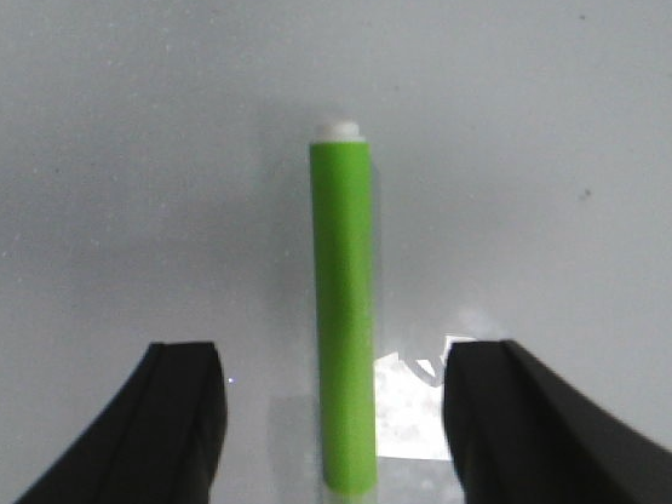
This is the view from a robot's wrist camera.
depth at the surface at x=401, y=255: 169 mm.
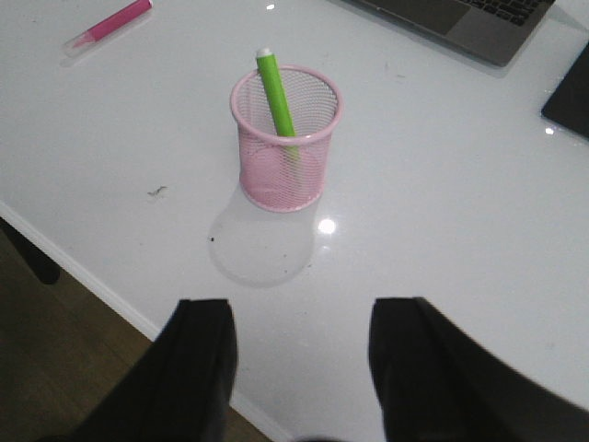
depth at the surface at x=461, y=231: 412 mm.
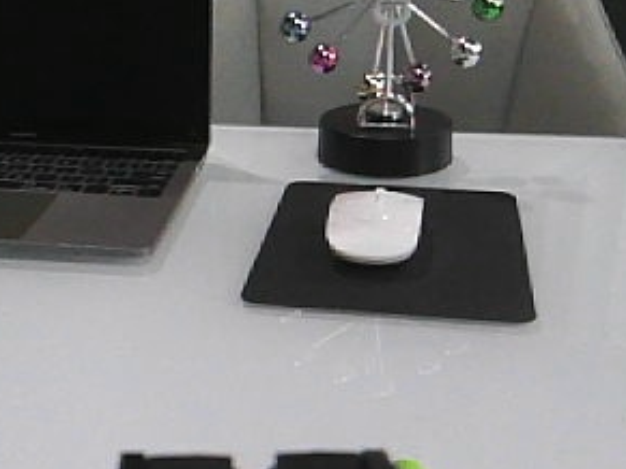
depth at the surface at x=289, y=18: 781 mm.
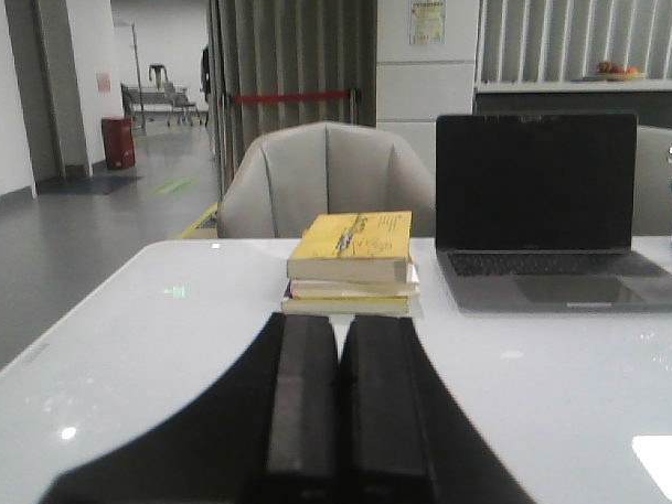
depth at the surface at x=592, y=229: 819 mm.
